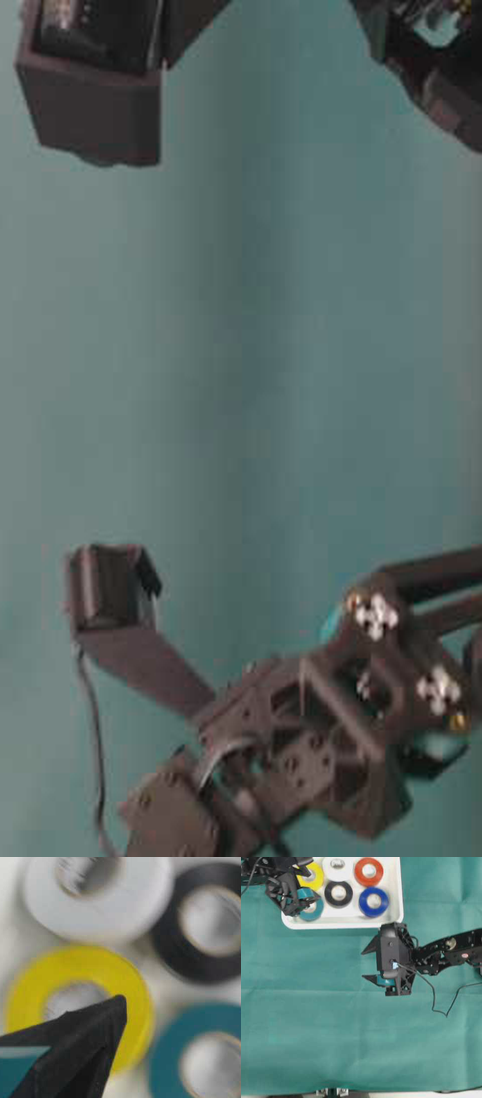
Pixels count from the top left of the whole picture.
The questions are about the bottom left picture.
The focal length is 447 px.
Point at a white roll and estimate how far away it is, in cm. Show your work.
Pixel: (95, 878)
Endpoints: (24, 884), (173, 884)
Apparent size = 173 - 24 = 149 px
Real size ~ 8.3 cm
Depth = focal length * real size / apparent size = 447 * 8.3 / 149 = 24.9 cm
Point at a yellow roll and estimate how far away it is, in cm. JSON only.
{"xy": [74, 997], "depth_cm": 24.6}
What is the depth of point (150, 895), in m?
0.230
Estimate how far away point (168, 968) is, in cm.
24.0
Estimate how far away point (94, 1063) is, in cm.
14.2
